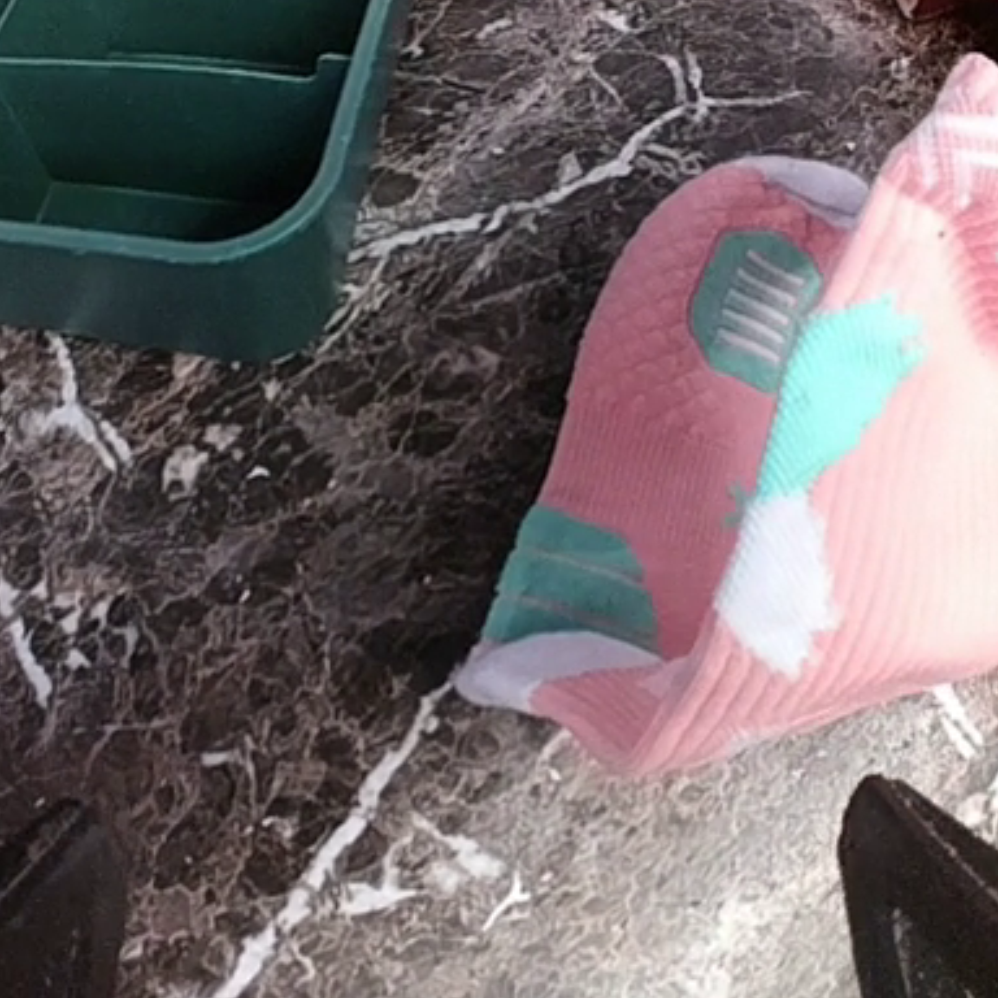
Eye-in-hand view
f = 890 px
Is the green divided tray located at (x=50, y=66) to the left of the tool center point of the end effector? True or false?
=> True
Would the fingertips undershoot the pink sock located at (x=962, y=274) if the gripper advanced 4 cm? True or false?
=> True
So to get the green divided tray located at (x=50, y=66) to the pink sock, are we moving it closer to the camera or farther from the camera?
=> Closer
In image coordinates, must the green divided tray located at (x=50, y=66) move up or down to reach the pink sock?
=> Down
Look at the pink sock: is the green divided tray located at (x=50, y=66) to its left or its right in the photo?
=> Left
